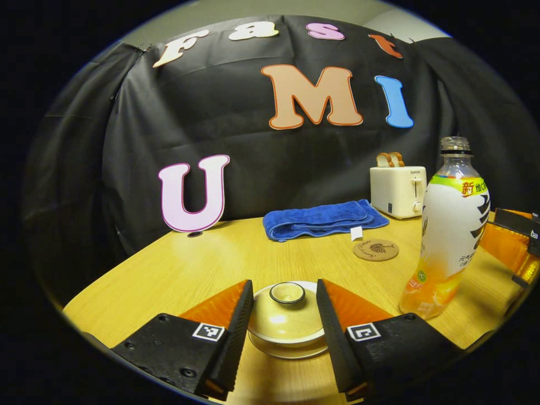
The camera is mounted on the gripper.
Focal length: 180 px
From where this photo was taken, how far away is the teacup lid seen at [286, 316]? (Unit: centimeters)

9.8 cm

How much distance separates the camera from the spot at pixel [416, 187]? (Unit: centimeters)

35.3 cm

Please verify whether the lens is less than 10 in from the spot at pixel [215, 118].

no

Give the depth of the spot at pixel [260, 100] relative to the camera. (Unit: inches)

21.8 in

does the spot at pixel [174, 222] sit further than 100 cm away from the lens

no

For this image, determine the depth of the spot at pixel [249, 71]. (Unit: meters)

0.520 m

